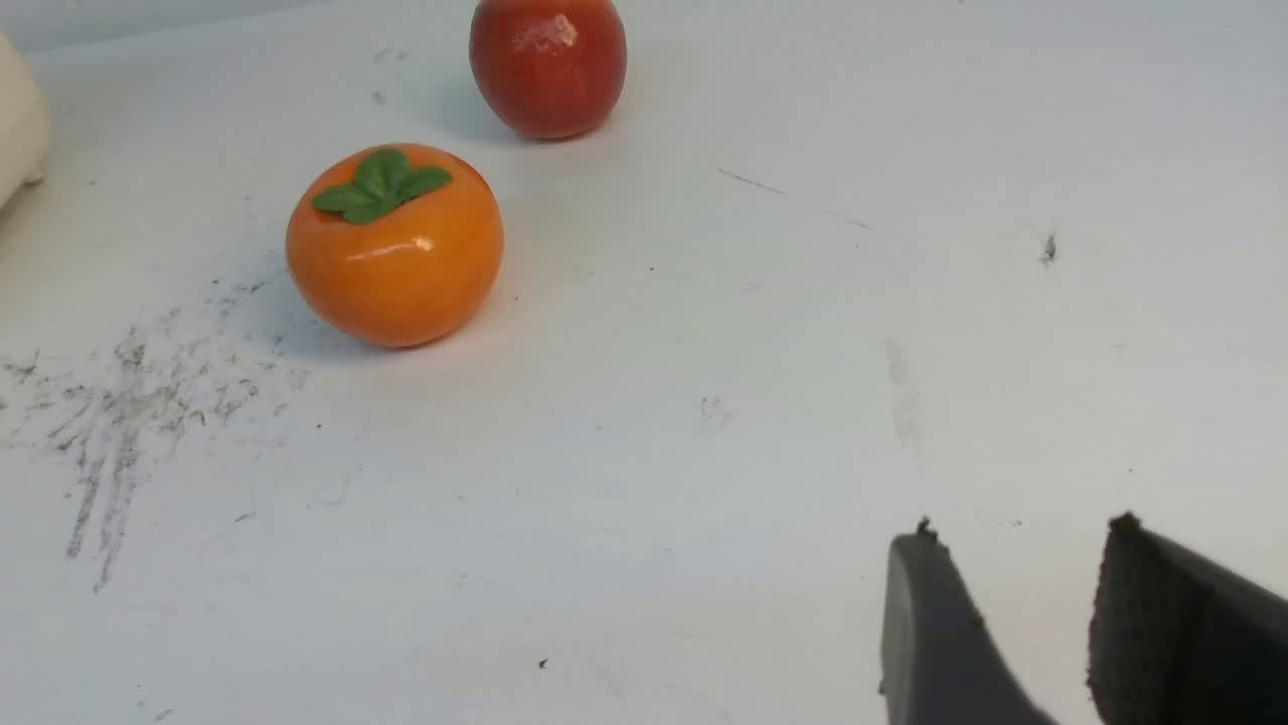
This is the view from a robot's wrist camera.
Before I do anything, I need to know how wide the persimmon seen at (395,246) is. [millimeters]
82 millimeters.
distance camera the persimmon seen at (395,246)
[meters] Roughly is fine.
0.34 meters.
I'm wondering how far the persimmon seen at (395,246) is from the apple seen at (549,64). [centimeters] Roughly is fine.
16 centimeters.
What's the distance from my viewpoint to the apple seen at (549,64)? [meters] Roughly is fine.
0.45 meters.
